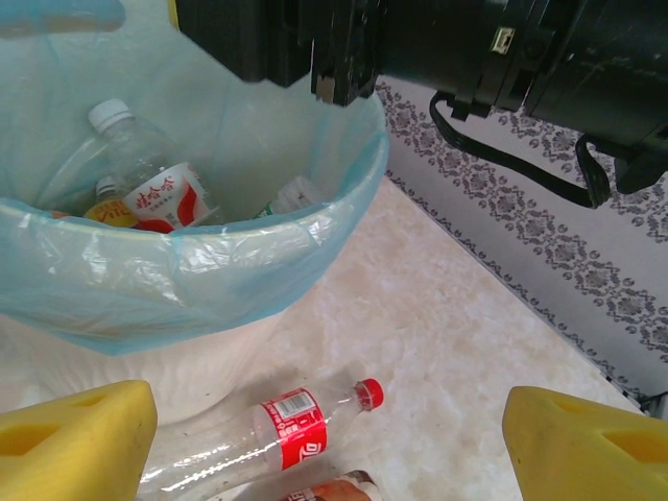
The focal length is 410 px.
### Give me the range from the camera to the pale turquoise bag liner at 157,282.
The pale turquoise bag liner at 157,282 sits about 15.8 cm away.

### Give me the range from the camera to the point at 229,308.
The point at 229,308 sits about 19.3 cm away.

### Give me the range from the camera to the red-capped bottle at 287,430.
The red-capped bottle at 287,430 sits about 35.2 cm away.

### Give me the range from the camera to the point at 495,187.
The point at 495,187 sits about 68.6 cm away.

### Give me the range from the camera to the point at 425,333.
The point at 425,333 sits about 55.0 cm away.

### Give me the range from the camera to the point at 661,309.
The point at 661,309 sits about 58.9 cm away.

